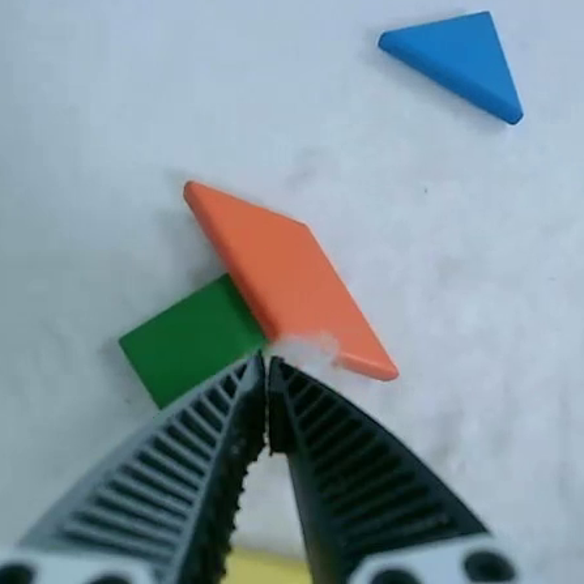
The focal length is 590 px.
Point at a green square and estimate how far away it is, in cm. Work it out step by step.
Location: (188, 342)
Endpoints: (137, 374), (247, 308)
Apparent size = √((247 - 137)² + (374 - 308)²) = 128 px
Actual size ≈ 3.2 cm
Distance = focal length · actual size / apparent size = 590 · 3.2 / 128 = 14.8 cm
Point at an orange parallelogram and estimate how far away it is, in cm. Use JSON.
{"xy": [286, 276], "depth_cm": 15.0}
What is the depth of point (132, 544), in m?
0.08
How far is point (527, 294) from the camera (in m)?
0.17
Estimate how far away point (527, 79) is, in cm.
17.6
